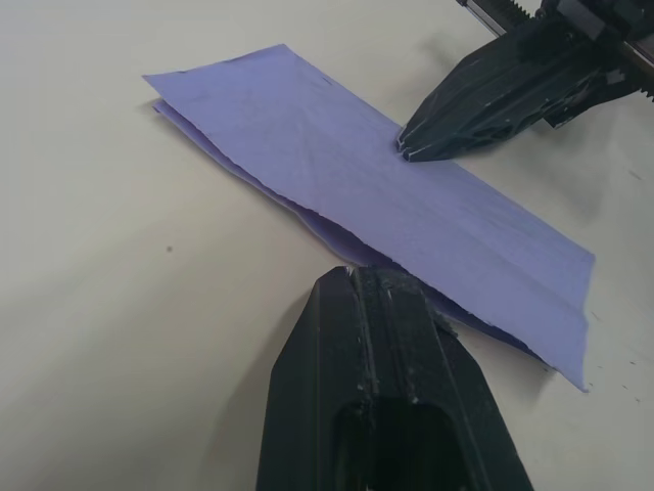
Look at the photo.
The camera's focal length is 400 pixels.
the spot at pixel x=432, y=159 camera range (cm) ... 14
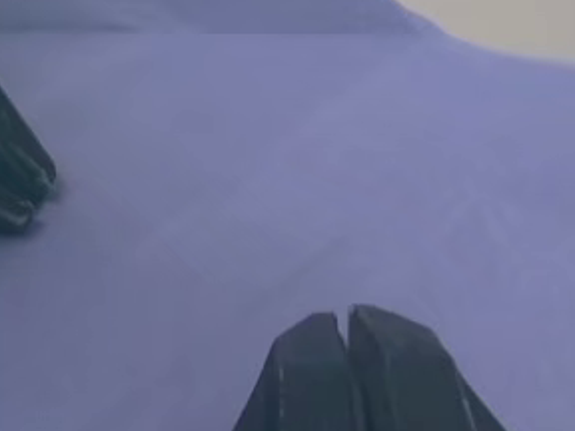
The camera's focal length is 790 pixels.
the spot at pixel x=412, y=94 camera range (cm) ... 13
